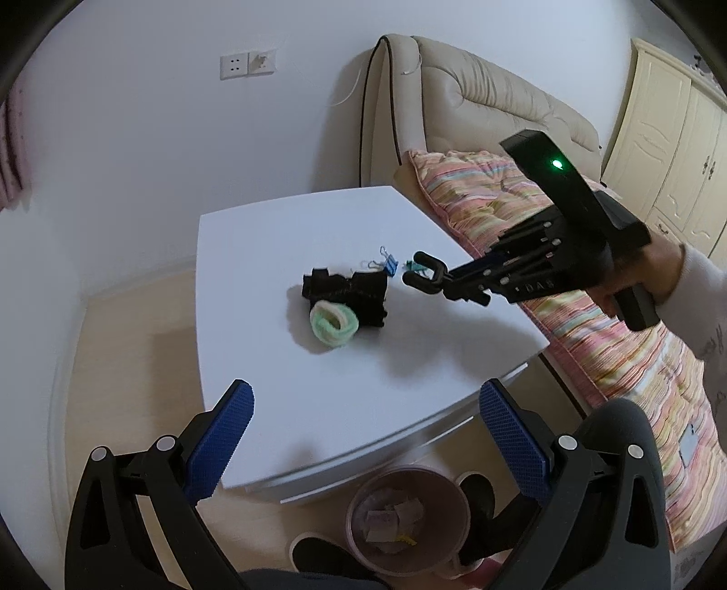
distance point (x=596, y=221) and the striped quilt at (x=591, y=318)
Not visible? Then just say 'N/A'.
About 406 mm.
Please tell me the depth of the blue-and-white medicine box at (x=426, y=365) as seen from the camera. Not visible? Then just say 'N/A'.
N/A
